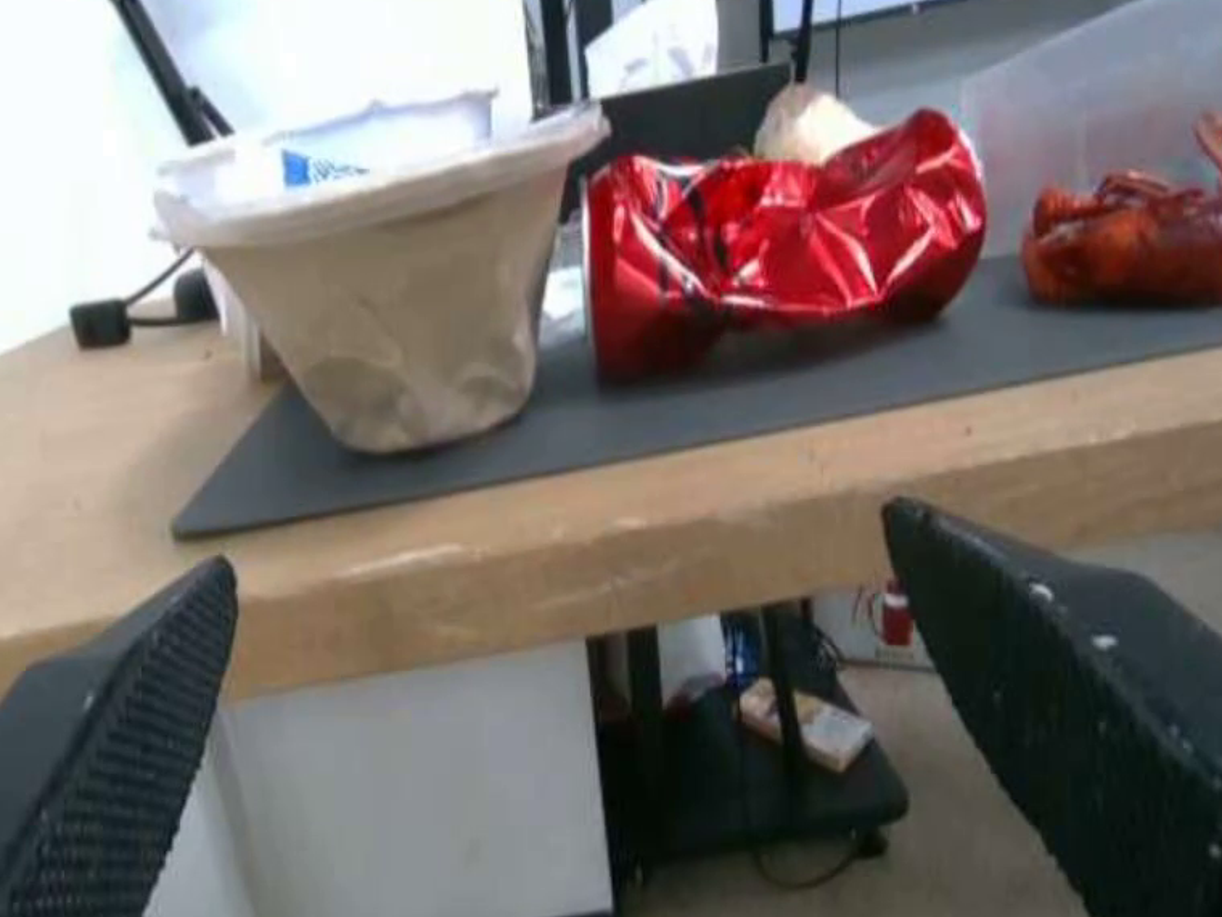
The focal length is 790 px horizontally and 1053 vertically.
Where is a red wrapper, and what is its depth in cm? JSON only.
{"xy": [738, 242], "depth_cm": 26.1}
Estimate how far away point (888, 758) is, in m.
1.118
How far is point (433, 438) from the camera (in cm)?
23.7
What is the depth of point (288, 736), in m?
0.947
